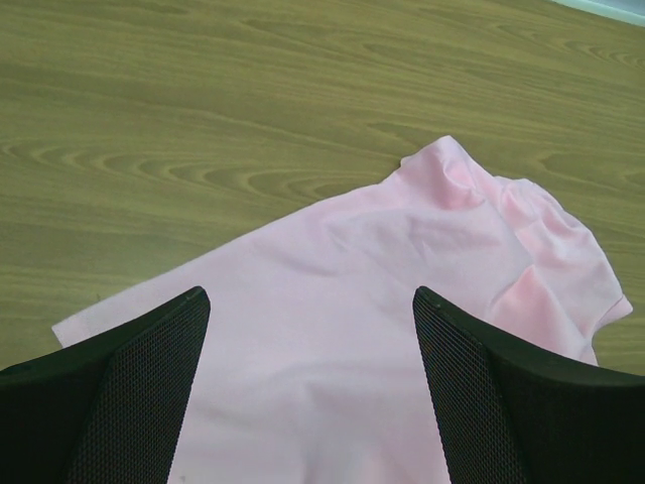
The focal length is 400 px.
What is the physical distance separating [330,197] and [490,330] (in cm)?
25.5

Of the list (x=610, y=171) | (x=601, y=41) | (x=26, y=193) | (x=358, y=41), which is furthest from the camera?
(x=601, y=41)

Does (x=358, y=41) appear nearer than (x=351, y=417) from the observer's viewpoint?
No

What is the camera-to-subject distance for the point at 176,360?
11.7cm

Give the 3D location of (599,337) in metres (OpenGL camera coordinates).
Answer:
(0.255, -0.084, -0.363)

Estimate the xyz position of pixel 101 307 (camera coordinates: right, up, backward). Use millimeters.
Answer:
(-159, -43, -278)

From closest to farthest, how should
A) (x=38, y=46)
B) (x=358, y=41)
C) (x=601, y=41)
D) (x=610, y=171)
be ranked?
(x=38, y=46)
(x=358, y=41)
(x=610, y=171)
(x=601, y=41)

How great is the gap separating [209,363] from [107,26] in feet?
1.000

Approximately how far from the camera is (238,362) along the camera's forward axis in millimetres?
287

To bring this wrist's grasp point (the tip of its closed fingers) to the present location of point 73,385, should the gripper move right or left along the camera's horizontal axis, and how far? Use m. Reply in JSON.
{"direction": "left", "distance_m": 0.039}

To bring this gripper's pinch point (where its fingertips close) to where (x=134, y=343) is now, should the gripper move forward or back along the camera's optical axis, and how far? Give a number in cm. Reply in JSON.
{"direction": "back", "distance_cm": 5.6}

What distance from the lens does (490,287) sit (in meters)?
0.318

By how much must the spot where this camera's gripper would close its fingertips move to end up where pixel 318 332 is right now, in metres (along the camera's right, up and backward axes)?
(0.002, -0.048, -0.159)

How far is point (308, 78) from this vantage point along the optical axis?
1.228 feet

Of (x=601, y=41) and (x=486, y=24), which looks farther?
(x=601, y=41)

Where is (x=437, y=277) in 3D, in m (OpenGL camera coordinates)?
(0.095, -0.026, -0.334)

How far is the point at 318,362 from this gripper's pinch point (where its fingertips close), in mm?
167

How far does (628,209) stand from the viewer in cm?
41.6

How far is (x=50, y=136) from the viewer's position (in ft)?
1.005

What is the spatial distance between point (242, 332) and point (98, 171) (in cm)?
16.9

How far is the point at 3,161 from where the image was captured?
0.293 meters

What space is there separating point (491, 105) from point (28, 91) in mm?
427

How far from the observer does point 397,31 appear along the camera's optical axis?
416 mm

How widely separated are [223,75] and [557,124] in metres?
0.356

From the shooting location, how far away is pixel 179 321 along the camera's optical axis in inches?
4.72

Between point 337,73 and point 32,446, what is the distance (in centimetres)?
38.3

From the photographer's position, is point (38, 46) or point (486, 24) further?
point (486, 24)
